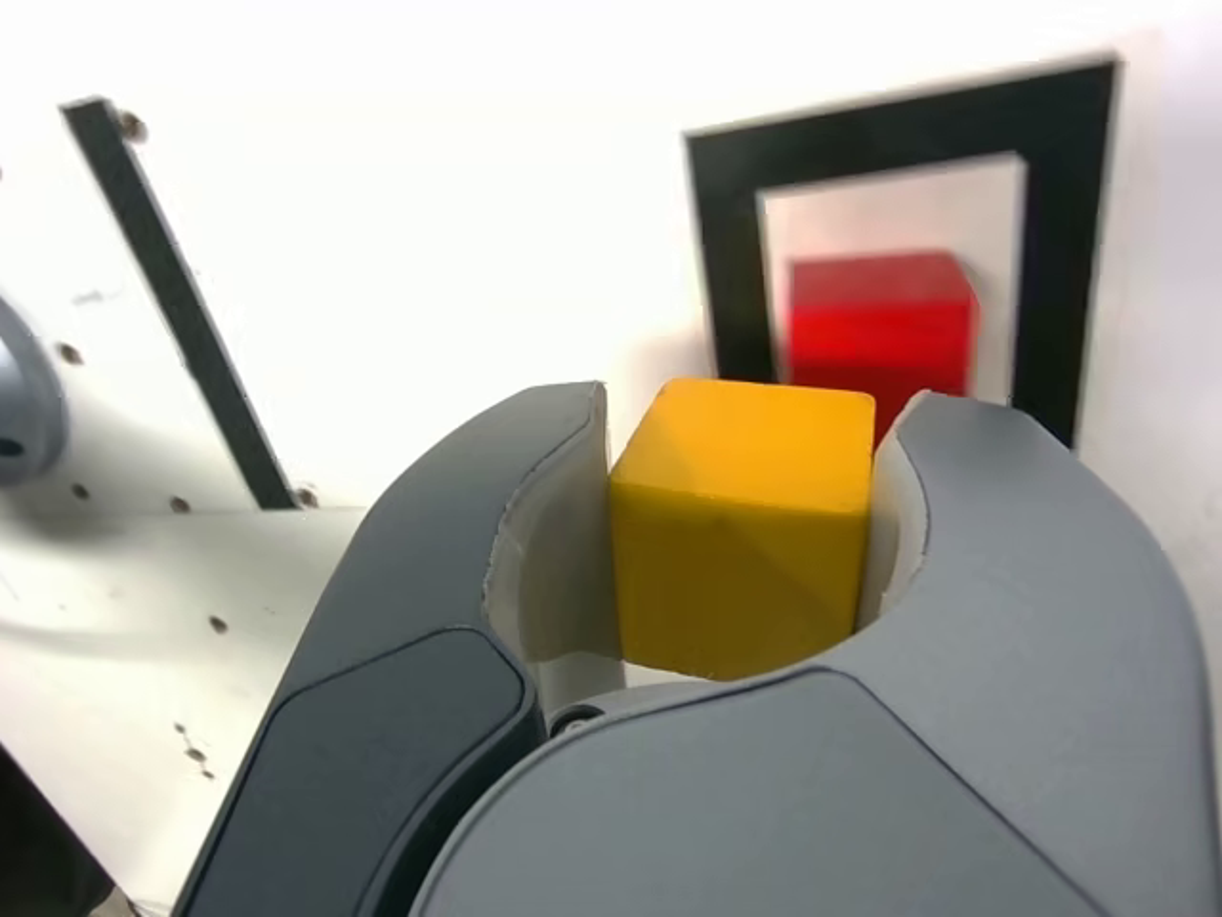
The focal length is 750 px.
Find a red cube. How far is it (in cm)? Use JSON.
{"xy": [881, 325], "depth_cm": 16.1}
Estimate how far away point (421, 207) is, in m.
0.218
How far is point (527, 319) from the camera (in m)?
0.228
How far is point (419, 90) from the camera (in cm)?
20.1
